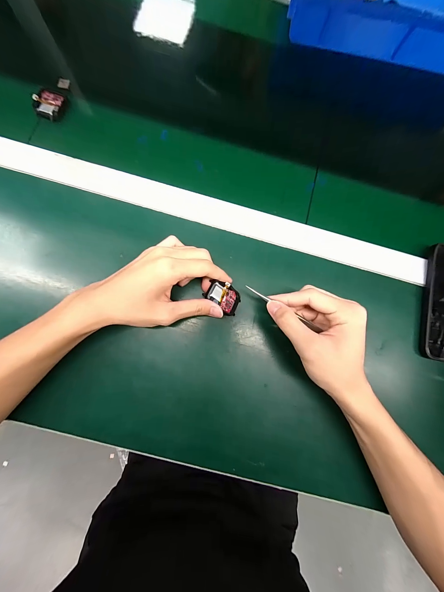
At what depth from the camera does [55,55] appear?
572 mm

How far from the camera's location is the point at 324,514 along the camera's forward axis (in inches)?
39.65

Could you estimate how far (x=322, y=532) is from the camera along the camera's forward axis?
0.982 metres

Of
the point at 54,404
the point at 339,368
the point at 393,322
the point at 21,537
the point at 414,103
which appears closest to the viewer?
the point at 339,368

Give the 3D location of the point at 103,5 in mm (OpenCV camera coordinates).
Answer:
(-343, -837, 626)

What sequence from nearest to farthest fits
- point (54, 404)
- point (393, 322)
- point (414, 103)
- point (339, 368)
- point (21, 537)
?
point (339, 368) → point (54, 404) → point (393, 322) → point (414, 103) → point (21, 537)

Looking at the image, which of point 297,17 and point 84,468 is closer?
point 297,17

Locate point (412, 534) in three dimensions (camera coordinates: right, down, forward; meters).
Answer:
(0.202, 0.251, 0.229)

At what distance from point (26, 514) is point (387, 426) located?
4.617ft

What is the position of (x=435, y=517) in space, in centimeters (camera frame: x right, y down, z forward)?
(21.1, 21.9, 21.5)

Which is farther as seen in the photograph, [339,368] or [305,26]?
[305,26]

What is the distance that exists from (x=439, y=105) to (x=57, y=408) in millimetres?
835

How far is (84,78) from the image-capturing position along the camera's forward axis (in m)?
0.728

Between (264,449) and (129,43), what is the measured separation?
1.132 m

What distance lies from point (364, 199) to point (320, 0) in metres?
0.292

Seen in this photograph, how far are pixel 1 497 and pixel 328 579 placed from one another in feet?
4.561

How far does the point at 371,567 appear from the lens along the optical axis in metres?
0.887

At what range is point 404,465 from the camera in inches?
8.68

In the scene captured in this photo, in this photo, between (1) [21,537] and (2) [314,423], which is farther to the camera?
(1) [21,537]

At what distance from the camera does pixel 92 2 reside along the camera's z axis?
2.033ft

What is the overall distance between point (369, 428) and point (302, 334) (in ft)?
0.408

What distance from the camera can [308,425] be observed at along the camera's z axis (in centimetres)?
27.5

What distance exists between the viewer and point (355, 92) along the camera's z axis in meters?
0.534
